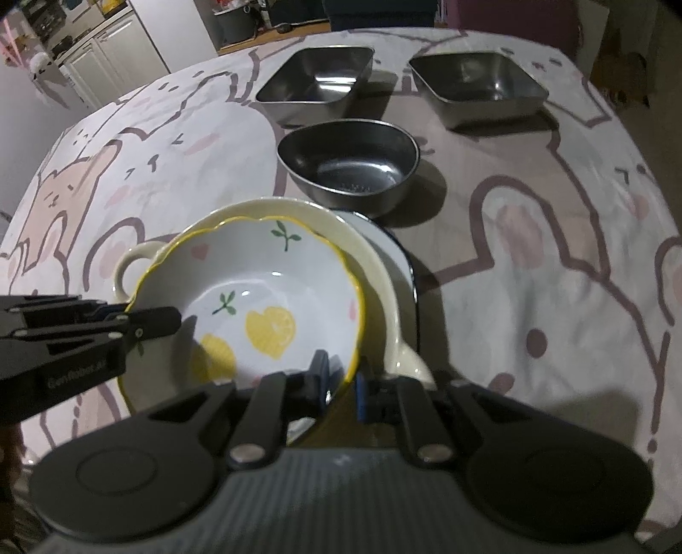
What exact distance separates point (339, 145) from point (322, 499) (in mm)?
271

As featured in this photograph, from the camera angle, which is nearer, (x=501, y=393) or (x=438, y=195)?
(x=501, y=393)

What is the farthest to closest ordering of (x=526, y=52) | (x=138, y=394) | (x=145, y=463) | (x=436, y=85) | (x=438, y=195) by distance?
(x=526, y=52)
(x=436, y=85)
(x=438, y=195)
(x=138, y=394)
(x=145, y=463)

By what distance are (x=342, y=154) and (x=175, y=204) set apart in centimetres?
18.7

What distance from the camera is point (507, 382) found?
0.186 meters

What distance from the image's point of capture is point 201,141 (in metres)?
0.342

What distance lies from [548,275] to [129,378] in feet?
0.976

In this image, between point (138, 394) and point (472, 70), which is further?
point (472, 70)

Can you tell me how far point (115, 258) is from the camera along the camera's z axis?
0.292 metres

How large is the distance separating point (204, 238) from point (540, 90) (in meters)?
0.352

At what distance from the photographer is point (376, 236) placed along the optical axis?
0.185 m

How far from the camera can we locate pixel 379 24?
0.818 metres

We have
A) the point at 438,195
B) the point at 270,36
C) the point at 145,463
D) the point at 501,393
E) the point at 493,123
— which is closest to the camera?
the point at 145,463

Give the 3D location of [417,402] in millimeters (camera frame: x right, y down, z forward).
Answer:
(20, 30, 79)

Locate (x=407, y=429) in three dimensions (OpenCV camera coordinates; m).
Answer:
(0.015, 0.031, 0.065)

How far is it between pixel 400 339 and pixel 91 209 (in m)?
0.459

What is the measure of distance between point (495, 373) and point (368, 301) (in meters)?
0.108

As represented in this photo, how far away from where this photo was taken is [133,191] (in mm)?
331

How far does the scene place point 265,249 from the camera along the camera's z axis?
0.620ft

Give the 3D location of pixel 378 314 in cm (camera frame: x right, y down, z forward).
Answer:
(1.8, 1.2, 15.5)

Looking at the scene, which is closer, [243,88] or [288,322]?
[288,322]

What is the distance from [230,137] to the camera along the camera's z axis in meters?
0.332

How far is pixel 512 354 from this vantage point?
0.192 m
